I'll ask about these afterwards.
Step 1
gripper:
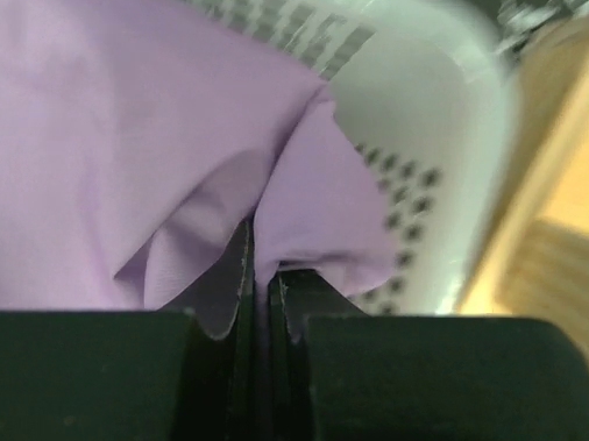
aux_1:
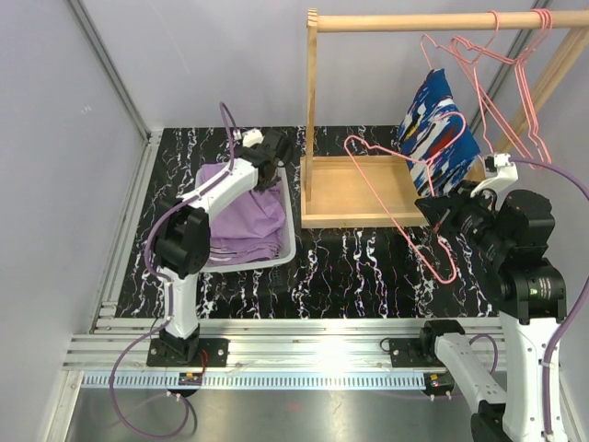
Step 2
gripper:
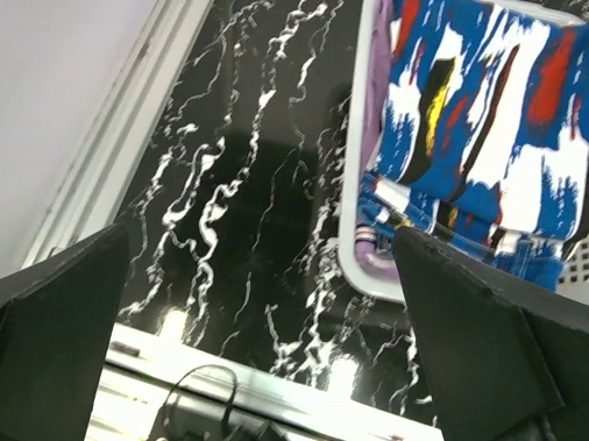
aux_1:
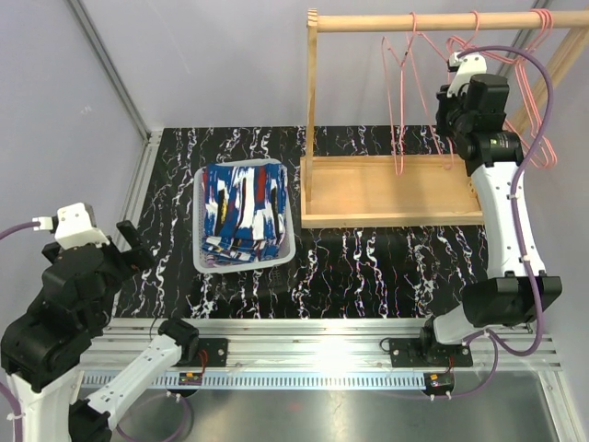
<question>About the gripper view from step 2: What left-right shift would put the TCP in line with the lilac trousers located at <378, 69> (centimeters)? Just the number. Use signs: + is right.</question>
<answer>11.3</answer>
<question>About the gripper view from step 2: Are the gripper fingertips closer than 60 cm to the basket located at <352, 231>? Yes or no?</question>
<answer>Yes</answer>
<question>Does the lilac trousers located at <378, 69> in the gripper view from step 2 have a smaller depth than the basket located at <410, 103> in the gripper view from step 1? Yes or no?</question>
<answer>No</answer>
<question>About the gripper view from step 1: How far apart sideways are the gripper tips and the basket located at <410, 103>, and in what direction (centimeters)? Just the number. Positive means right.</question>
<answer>5.0</answer>
